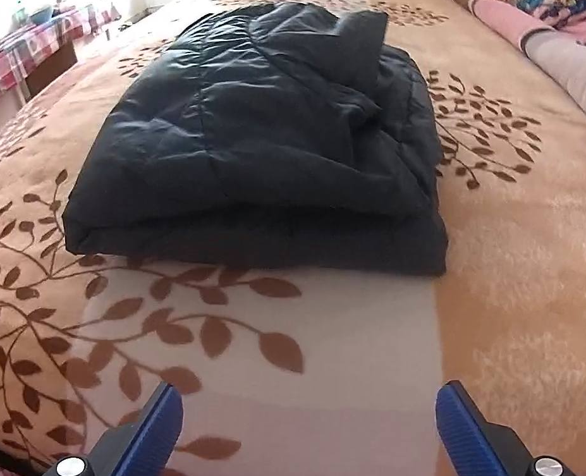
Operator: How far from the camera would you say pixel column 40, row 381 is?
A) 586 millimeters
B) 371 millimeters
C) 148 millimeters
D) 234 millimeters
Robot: D) 234 millimeters
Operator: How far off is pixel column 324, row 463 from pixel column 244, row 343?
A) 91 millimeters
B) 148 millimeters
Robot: A) 91 millimeters
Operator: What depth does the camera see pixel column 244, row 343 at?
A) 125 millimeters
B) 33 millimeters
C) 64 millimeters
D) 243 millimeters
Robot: D) 243 millimeters
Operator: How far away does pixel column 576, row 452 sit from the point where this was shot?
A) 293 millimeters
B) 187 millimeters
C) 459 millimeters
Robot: B) 187 millimeters
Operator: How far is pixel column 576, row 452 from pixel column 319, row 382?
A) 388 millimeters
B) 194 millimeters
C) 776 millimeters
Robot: B) 194 millimeters
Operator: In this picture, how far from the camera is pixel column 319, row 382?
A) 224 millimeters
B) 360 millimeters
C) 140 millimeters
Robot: A) 224 millimeters
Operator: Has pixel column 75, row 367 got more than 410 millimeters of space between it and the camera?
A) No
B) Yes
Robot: A) No
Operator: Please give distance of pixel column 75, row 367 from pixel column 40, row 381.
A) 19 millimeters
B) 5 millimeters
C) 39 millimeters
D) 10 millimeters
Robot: C) 39 millimeters
